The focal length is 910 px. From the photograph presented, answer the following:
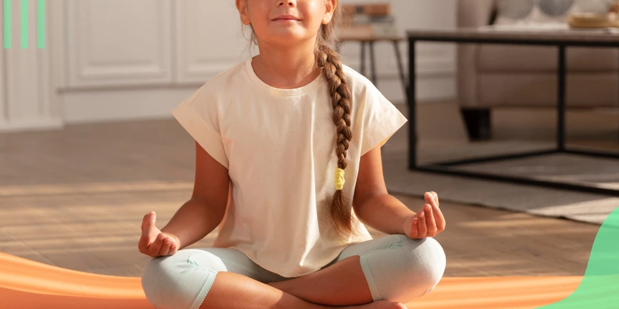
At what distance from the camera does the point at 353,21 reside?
3.55 metres

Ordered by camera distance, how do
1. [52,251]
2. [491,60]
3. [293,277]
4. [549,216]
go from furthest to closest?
[491,60] → [549,216] → [52,251] → [293,277]

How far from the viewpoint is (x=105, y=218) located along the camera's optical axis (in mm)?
2185

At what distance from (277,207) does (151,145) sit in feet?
7.51

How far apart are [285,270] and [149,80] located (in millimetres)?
3260

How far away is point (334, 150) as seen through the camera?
1286 millimetres

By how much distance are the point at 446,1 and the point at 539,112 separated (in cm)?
91

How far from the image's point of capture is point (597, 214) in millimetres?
2168

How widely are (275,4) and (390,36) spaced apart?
7.78ft

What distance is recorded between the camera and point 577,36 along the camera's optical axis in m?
2.39

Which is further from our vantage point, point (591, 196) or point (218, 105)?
point (591, 196)

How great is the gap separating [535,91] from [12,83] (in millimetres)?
2226

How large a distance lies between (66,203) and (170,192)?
0.29 meters

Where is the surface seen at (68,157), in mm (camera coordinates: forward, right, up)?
(3181, -841, -9)

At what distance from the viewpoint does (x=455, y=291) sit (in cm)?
147

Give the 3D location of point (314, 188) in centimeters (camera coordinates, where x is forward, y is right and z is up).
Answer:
(126, 1, -5)

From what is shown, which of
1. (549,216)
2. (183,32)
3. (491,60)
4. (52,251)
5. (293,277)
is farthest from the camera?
(183,32)

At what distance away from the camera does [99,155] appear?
3.23 m

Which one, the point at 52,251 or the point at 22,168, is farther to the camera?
the point at 22,168

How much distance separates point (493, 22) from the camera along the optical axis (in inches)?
152

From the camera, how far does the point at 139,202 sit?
2.38 m

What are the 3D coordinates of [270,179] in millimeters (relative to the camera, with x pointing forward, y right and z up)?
(1272, -54, -34)

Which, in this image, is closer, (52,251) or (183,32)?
(52,251)
